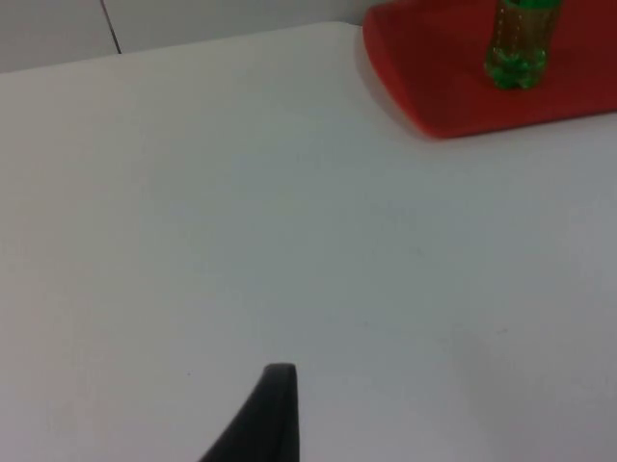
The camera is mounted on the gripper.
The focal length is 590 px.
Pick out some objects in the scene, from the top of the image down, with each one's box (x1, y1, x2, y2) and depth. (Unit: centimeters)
1. red tray: [363, 0, 617, 138]; 69.0 cm
2. green plastic bottle: [485, 0, 562, 89]; 61.1 cm

